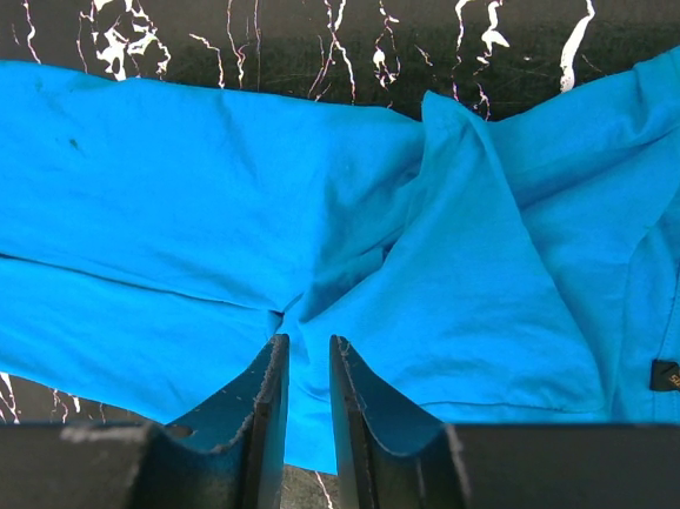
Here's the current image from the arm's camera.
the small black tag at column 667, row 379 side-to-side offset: 7.0 inches to the right
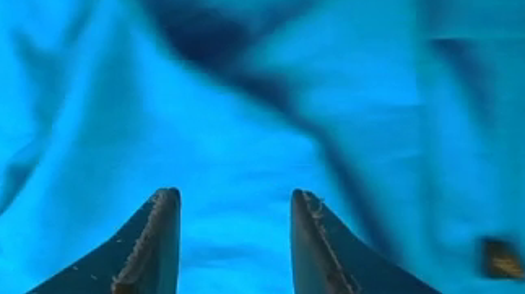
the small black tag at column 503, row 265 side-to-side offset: 3.6 inches to the right
